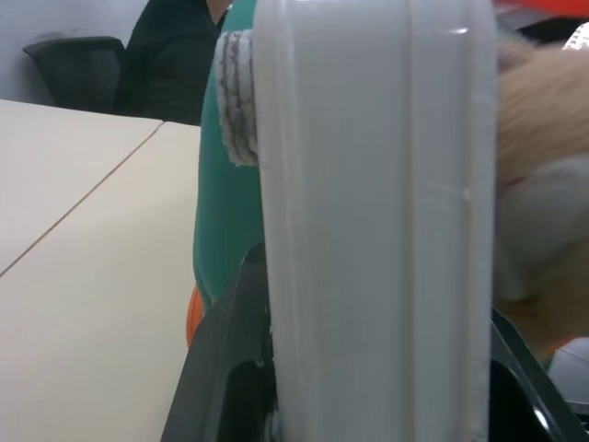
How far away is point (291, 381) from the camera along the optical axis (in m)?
0.06

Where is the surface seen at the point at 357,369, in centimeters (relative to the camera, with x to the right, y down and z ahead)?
(1.0, 2.3, 5.7)

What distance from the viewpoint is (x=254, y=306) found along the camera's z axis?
6.5 cm

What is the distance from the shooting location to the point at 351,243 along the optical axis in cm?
5.6

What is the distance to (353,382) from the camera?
58 mm

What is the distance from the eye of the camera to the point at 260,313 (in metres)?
0.06

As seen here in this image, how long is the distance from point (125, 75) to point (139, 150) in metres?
0.47

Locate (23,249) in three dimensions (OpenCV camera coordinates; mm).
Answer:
(-254, 25, 335)

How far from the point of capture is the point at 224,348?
6.0 cm

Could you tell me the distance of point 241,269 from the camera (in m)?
0.07

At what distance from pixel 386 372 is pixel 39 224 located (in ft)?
1.36

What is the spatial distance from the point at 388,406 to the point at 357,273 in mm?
23

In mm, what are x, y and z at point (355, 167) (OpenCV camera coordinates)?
(9, -8, 54)

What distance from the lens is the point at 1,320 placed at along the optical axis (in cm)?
27.1

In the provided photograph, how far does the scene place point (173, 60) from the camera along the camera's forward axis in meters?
0.81

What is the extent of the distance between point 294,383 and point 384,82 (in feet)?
0.16

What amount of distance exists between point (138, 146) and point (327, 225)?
1.765 ft
